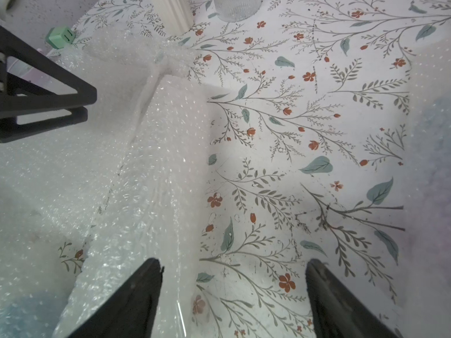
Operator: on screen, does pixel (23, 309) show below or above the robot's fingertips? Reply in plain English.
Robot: In the frame, pixel (23, 309) is below the robot's fingertips.
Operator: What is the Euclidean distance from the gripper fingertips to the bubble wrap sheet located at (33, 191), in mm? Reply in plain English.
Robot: The gap between the jaw tips and the bubble wrap sheet located at (33, 191) is about 370 mm.
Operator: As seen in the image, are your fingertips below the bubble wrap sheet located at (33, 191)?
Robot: Yes.
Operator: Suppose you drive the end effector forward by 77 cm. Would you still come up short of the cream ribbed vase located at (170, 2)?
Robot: no
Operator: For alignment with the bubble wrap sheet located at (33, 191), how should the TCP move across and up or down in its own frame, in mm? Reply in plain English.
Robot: The alignment correction needed for the bubble wrap sheet located at (33, 191) in gripper coordinates is 310 mm left and 85 mm down.
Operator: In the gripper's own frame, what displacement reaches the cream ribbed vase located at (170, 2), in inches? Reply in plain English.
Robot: Using the gripper's own axes, the move from the fingertips to the cream ribbed vase located at (170, 2) is 4.4 in left, 6.5 in up and 13.8 in forward.
